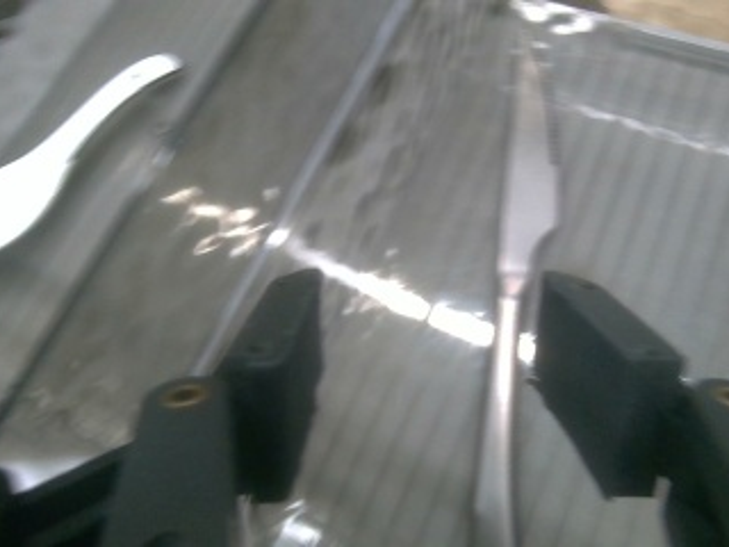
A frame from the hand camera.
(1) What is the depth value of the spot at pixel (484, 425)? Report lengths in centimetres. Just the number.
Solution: 17.3
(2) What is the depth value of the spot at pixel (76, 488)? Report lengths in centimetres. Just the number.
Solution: 6.3
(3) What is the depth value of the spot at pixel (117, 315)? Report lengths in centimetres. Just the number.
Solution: 14.7
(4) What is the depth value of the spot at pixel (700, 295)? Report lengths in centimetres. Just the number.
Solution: 17.8
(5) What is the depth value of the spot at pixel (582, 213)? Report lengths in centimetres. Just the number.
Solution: 19.4
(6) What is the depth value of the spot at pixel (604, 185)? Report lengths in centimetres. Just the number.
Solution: 19.6
